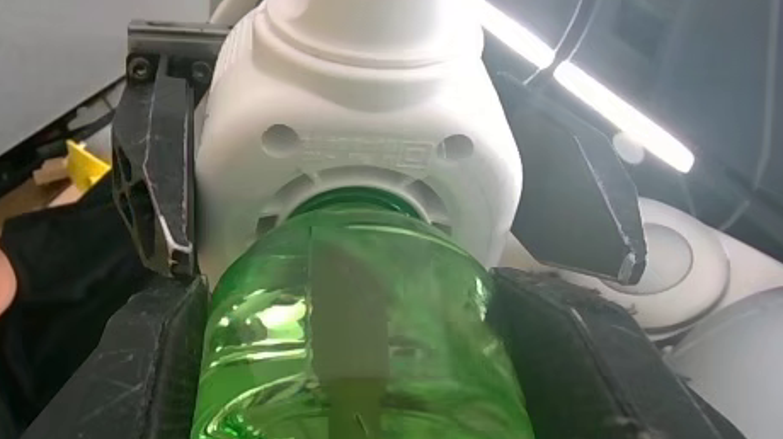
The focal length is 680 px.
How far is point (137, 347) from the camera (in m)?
0.077
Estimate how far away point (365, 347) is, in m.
0.081
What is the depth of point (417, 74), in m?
0.096
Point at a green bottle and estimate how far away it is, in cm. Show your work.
Location: (360, 409)
Endpoints: (203, 365), (511, 365)
Span in the image = 511 - 203 = 308 px
True span ≈ 3.9 cm
Depth = focal length × true span / span in the image = 680 × 3.9 / 308 = 8.6 cm
